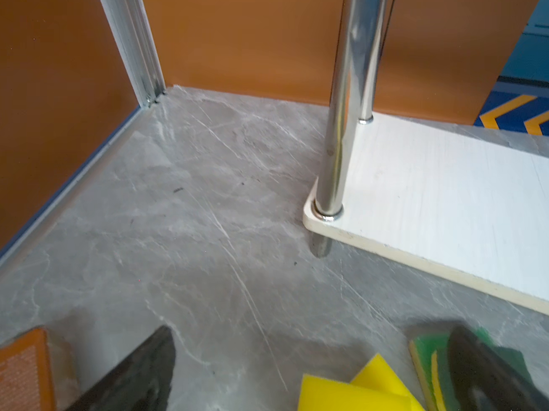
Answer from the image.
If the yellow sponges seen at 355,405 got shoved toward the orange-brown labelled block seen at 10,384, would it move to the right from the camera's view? no
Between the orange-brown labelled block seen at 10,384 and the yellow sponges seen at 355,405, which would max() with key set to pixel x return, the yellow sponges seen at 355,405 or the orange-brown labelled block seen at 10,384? the yellow sponges
